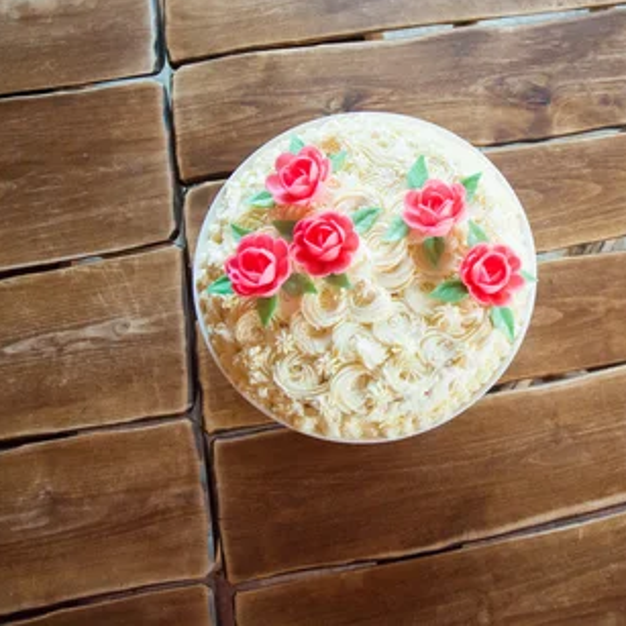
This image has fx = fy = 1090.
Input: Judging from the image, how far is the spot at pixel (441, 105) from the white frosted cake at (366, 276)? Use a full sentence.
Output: The spot at pixel (441, 105) and the white frosted cake at (366, 276) are 290 mm apart.
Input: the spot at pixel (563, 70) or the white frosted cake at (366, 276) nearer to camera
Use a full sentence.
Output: Between the white frosted cake at (366, 276) and the spot at pixel (563, 70), the nearer to the camera turns out to be the white frosted cake at (366, 276).
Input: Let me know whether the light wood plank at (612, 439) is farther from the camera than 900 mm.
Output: Yes.
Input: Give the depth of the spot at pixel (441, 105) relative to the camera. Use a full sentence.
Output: From where the picture was taken, the spot at pixel (441, 105) is about 1225 mm away.
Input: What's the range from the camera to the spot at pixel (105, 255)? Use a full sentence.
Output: Along the camera's viewing axis, the spot at pixel (105, 255) is 1169 mm out.
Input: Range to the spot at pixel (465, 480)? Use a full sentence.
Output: The camera sees the spot at pixel (465, 480) at a depth of 1118 mm.
